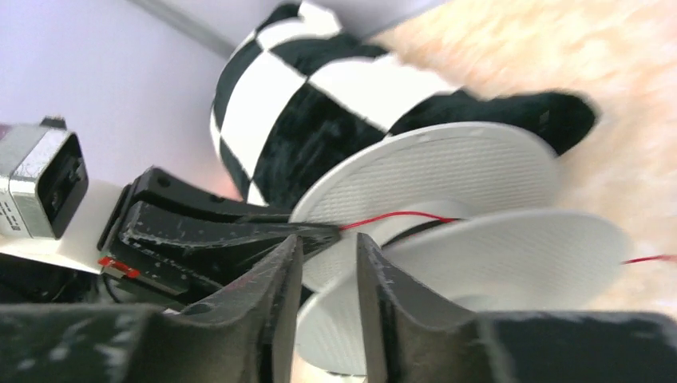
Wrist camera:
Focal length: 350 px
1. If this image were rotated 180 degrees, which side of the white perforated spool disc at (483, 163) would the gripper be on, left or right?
right
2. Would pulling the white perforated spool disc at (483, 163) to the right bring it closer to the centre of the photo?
no
